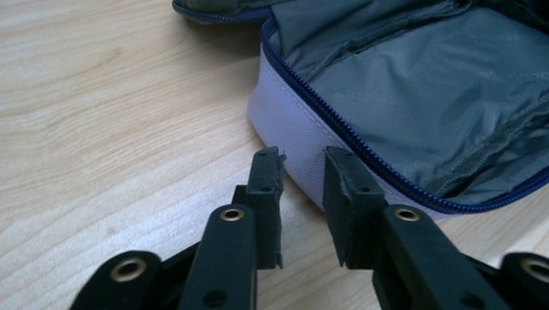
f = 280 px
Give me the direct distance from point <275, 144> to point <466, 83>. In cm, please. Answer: 13 cm
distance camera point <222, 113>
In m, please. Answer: 0.15 m
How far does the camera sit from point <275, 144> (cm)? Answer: 11 cm
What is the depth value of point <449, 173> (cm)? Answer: 12 cm
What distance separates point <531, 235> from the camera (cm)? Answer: 12 cm
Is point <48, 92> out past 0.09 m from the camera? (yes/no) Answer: yes
